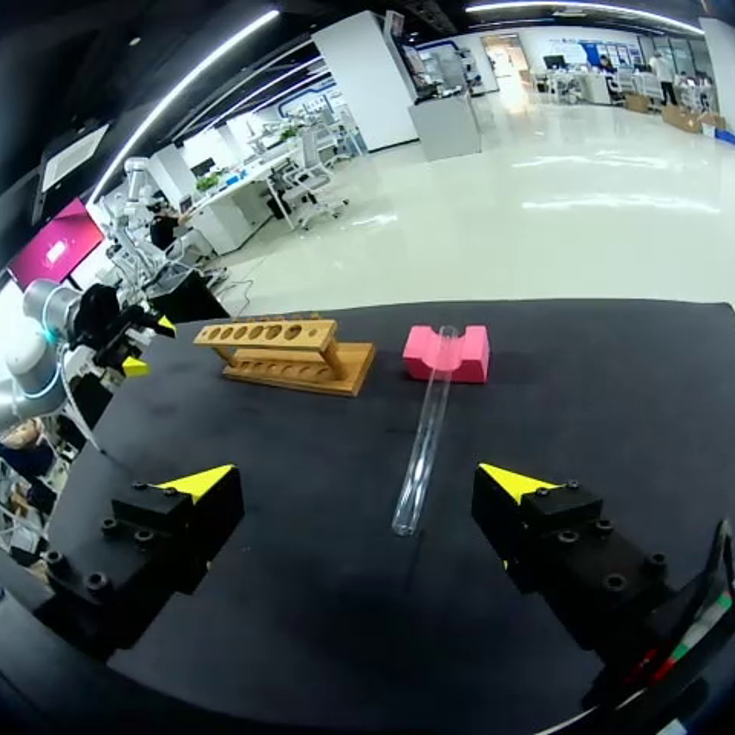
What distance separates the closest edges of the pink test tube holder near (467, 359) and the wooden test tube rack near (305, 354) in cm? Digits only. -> 5
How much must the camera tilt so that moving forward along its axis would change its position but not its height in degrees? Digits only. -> 45
